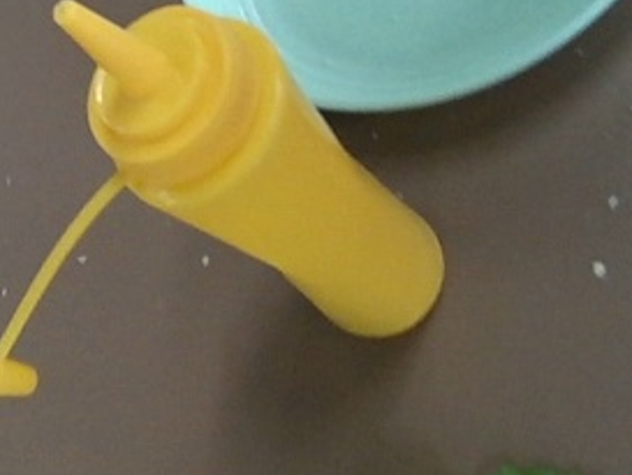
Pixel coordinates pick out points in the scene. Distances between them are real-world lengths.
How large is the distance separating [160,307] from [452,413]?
0.12 m

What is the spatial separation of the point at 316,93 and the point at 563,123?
8.5 cm

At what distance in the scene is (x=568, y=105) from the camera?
31.4 centimetres

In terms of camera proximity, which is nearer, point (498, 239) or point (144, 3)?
point (498, 239)

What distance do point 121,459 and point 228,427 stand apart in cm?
4.6

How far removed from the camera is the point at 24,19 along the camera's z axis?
43.8 centimetres

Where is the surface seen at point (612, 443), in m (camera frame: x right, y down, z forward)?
(0.085, 0.059, 0.276)

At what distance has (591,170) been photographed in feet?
1.00

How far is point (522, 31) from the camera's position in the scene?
317 mm

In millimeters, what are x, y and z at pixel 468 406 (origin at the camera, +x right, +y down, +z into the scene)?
(47, 53, 294)

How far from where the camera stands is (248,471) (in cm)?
31.4

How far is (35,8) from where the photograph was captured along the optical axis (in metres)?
0.44

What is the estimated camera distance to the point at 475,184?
1.040 ft

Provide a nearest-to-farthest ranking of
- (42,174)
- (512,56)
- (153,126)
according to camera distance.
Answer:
1. (153,126)
2. (512,56)
3. (42,174)

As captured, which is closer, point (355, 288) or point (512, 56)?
point (355, 288)

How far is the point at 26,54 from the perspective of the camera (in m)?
0.43

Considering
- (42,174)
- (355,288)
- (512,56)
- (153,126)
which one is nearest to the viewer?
(153,126)

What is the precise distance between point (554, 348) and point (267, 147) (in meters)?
0.14

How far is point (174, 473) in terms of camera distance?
324 mm

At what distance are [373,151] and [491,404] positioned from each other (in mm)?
100

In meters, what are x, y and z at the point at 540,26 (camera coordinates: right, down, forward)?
(0.074, -0.071, 0.310)

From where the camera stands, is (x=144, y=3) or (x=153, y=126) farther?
(x=144, y=3)

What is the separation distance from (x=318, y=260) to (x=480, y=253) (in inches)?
3.36
